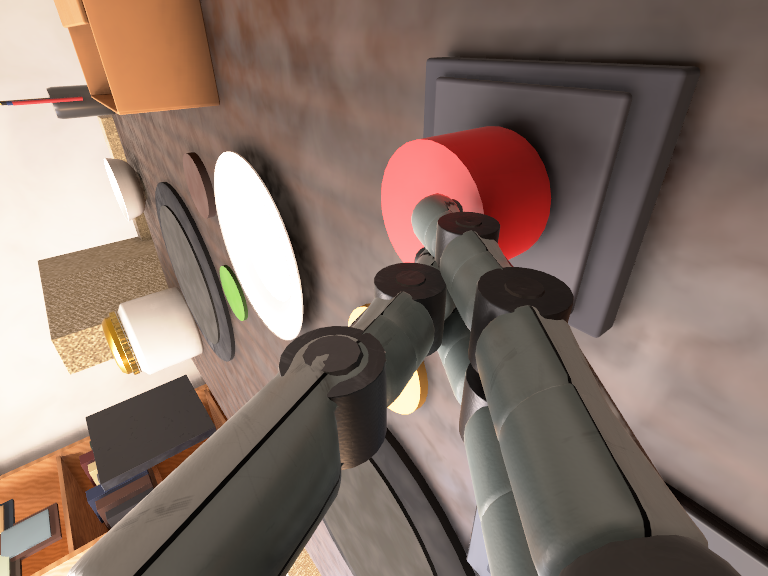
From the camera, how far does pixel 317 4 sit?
265 millimetres

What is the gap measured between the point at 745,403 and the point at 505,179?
119 mm

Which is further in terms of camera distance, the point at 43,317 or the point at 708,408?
the point at 43,317

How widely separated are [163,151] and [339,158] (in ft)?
1.975

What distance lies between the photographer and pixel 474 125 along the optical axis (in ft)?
0.583

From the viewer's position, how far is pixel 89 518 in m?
2.478

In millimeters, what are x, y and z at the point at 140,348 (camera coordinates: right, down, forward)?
(-619, 154, 1051)

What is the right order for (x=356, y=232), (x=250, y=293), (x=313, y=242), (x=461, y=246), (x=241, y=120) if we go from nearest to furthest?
(x=461, y=246)
(x=356, y=232)
(x=313, y=242)
(x=241, y=120)
(x=250, y=293)

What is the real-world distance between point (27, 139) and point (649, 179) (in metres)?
2.587

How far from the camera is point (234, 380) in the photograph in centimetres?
96.2

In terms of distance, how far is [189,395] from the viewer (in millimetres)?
2239

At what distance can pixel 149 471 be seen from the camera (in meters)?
2.322

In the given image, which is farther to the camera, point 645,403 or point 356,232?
point 356,232

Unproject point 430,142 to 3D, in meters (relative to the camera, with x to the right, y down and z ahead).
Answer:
(0.016, -0.050, 0.143)

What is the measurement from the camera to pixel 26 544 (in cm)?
197.2

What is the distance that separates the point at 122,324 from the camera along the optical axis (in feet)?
3.479

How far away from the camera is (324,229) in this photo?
1.179ft

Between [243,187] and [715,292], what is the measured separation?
430mm

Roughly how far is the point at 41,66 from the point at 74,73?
0.392 ft

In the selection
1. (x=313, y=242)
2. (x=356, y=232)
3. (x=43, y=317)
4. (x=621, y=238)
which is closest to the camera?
(x=621, y=238)

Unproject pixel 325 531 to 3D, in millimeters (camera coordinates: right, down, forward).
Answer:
(-105, 436, 740)

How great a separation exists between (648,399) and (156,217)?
1.162 metres

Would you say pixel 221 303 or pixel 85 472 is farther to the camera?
pixel 85 472
